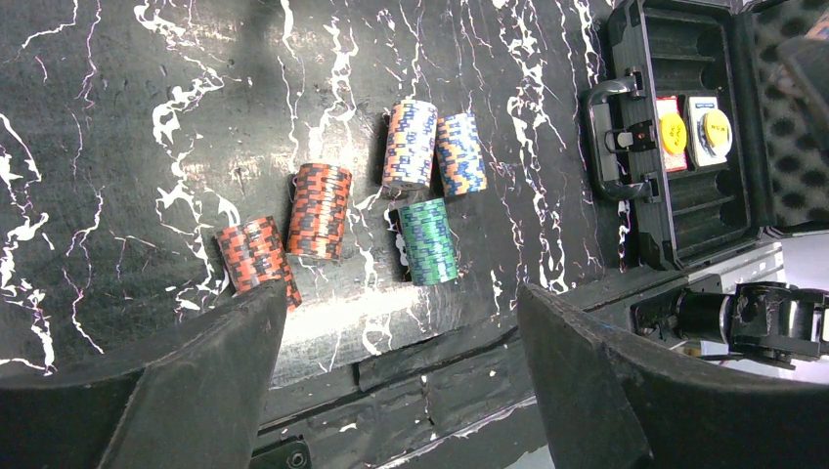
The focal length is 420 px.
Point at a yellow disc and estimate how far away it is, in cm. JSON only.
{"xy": [672, 124], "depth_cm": 49.7}
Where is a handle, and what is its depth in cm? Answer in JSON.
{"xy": [617, 191], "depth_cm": 47.8}
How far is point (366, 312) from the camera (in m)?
0.35
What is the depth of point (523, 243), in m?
0.44
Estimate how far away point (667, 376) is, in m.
0.07
